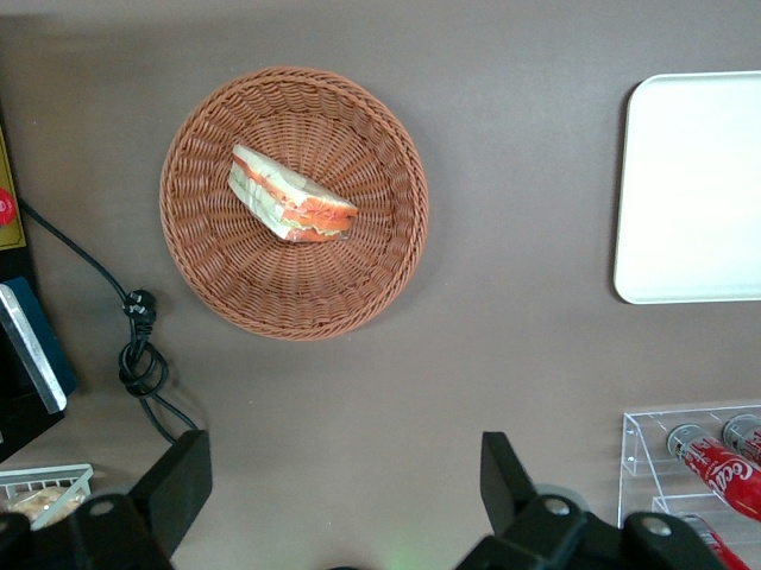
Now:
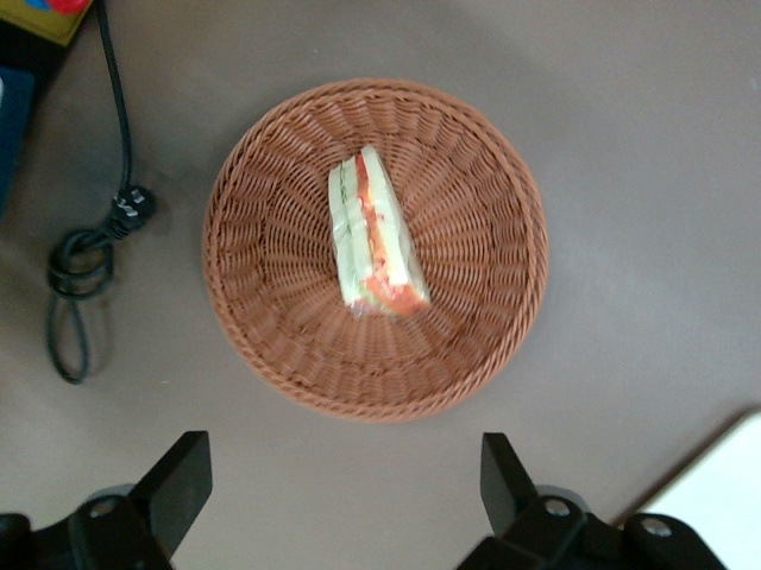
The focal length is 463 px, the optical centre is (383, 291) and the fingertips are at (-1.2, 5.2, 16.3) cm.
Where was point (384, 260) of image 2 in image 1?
[284, 196]
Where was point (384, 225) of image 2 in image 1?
[272, 178]
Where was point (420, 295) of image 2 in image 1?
[331, 202]
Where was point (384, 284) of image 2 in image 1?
[296, 209]
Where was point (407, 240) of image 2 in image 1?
[301, 179]
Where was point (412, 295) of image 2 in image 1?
[321, 204]
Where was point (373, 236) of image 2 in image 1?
[270, 189]
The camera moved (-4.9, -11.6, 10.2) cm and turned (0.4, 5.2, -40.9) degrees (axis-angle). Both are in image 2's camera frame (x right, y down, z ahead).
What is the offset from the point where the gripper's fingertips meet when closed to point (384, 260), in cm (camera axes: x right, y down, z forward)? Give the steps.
In image 1: (284, 196)
Lens distortion: small
Corrected for the turn = (284, 196) rotated by (-0.4, -5.2, 40.9) degrees = (330, 141)
Parallax in y = 141 - 260 = -119 px
Pixels from centre = 141 - 291 = -150 px
Depth = (focal length * move down - pixels from centre * move ahead) / parallax = (463 * (-11.6) - (-150) * 10.2) / (-119) = (-5370.8 - (-1530)) / (-119) = -3840.8 / (-119) = 32.3 cm
Right of the camera = (x - centre x) * depth / focal length = (384 - 383) * 32.3 / 463 = 0.1 cm
Down from the camera = (y - centre y) * depth / focal length = (260 - 291) * 32.3 / 463 = -2.2 cm
Offset = (right, down, depth) - fingertips = (0.1, -2.2, 32.3) - (-1.2, 5.2, 16.3) = (1.3, -7.4, 16.0) cm
Between the fingers? no
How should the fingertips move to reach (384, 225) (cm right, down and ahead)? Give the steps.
In image 1: (272, 178)
Lens distortion: small
Corrected for the turn = (272, 178) rotated by (-0.4, -5.2, 40.9) degrees = (333, 119)
Parallax in y = 119 - 225 = -106 px
Pixels from centre = 119 - 291 = -172 px
Depth = (focal length * move down - pixels from centre * move ahead) / parallax = (463 * (-11.6) - (-172) * 10.2) / (-106) = (-5370.8 - (-1754.4)) / (-106) = -3616.4 / (-106) = 34.1 cm
Right of the camera = (x - centre x) * depth / focal length = (384 - 383) * 34.1 / 463 = 0.1 cm
Down from the camera = (y - centre y) * depth / focal length = (225 - 291) * 34.1 / 463 = -4.9 cm
Offset = (right, down, depth) - fingertips = (0.1, -4.9, 34.1) - (-1.2, 5.2, 16.3) = (1.3, -10.1, 17.8) cm
Between the fingers? no
